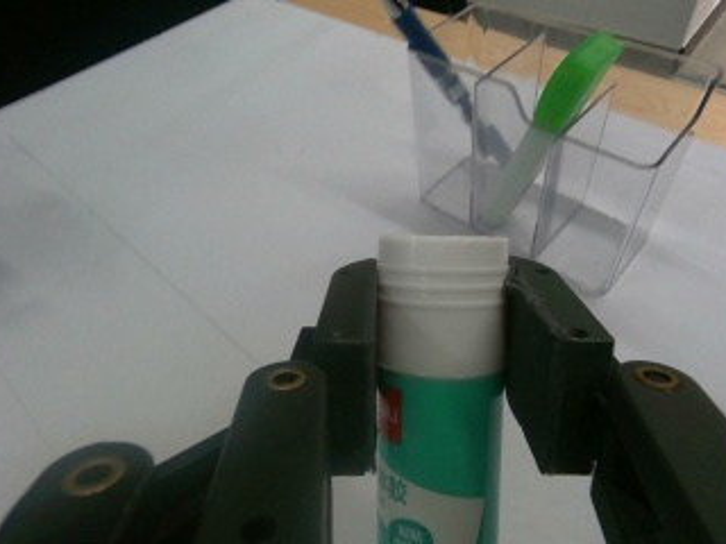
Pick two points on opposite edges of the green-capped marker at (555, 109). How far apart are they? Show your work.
Physical size ≈ 11.1 cm
Edges: (482, 219), (606, 33)
Size in pixels = √((606 - 482)² + (219 - 33)²) = 224 px
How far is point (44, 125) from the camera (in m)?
0.411
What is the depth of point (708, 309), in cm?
24.6
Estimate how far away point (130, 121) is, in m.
0.406
